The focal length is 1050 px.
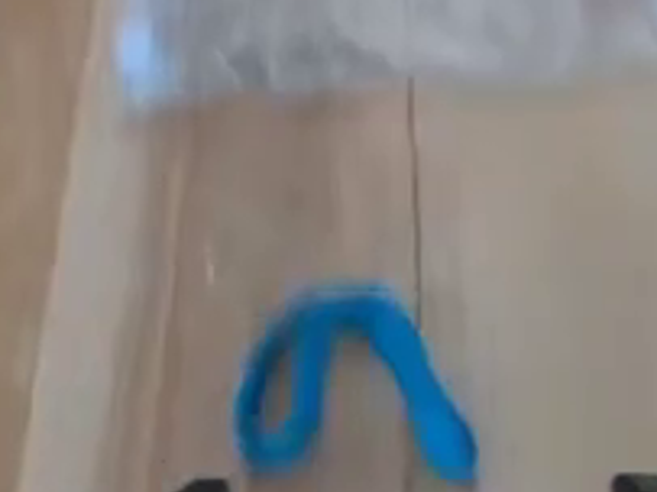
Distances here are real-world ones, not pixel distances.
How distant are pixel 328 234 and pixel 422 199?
0.073ft

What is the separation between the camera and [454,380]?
20.6 cm

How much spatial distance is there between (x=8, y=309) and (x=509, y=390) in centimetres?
10.5

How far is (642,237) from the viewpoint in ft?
0.731

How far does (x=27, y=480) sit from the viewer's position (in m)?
0.198

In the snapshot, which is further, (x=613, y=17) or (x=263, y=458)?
(x=613, y=17)

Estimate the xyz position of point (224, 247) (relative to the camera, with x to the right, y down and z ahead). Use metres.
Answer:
(-0.022, 0.001, 0.225)

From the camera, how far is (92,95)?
9.83 inches

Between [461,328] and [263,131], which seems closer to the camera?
[461,328]

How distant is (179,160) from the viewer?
0.781 feet

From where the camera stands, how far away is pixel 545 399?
203 mm

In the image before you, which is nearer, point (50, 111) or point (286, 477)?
point (286, 477)

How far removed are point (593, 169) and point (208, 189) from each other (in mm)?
85

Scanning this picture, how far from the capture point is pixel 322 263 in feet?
0.728

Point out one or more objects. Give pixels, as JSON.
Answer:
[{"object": "band", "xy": [441, 435]}]

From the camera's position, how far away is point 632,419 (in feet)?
0.657

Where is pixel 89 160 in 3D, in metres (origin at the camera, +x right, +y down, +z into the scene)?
(-0.054, -0.019, 0.239)
